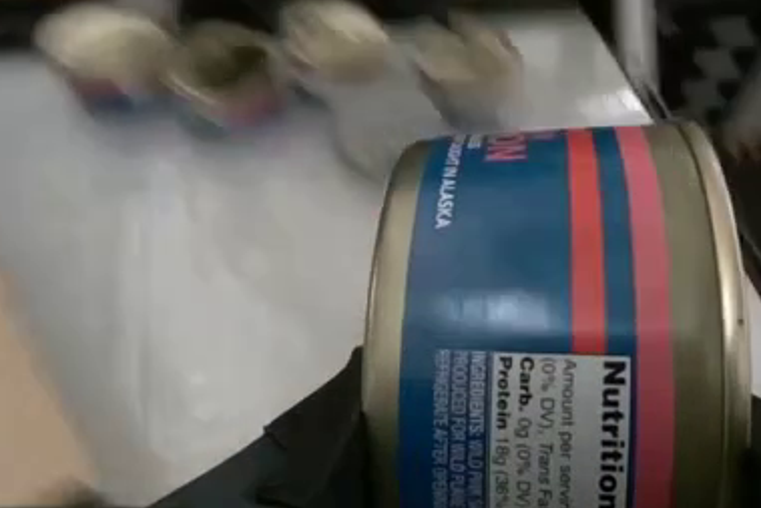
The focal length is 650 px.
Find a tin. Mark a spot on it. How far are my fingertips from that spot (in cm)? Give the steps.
Where the fingertips would meet: at (514, 383), depth ≈ 11.0 cm
Tin: at (557, 386), depth ≈ 7.3 cm
Ahead = object depth - fingertip depth = 7.3 - 11.0 = -3.7 cm
Right of the fingertips ≈ 0.1 cm
Down from the fingertips ≈ -0.6 cm
Distance = √(ahead² + right² + down²) = √((-3.7)² + 0.1² + (-0.6)²) = 3.7 cm
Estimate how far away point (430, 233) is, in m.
0.08
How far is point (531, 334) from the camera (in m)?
0.07
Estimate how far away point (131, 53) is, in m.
0.49
